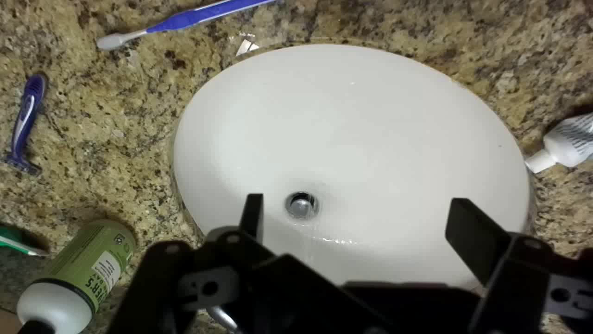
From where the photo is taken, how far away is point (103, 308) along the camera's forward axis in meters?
0.456

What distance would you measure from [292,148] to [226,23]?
0.459 feet

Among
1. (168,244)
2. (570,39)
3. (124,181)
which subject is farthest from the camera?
(124,181)

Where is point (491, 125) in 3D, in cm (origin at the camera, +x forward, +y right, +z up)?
(33.0, 18.9, 4.2)

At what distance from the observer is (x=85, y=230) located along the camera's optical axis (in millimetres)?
399

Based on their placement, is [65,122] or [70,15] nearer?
[70,15]

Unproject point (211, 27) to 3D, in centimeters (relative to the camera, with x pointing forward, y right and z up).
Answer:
(29.6, -7.3, 12.3)

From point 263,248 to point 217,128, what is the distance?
0.855 feet

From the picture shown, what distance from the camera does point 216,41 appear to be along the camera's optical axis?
0.302 meters

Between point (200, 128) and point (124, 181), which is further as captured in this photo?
point (124, 181)

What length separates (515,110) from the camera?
31.6 cm

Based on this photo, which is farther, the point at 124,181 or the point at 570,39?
the point at 124,181

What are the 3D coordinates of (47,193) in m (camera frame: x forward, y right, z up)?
(0.409, -0.299, -0.029)

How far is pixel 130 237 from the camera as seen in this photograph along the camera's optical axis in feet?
1.379

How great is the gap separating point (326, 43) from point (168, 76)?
15.0 centimetres

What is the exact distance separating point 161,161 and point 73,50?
130 millimetres

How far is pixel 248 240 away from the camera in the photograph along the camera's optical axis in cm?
11.3

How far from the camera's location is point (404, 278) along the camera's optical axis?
45.9 centimetres

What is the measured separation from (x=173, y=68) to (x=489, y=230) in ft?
0.950

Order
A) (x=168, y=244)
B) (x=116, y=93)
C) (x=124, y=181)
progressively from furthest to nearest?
(x=124, y=181) > (x=116, y=93) > (x=168, y=244)

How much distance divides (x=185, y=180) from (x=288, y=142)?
0.129 m

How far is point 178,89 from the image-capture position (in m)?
0.326

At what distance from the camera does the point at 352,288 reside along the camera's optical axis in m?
0.094
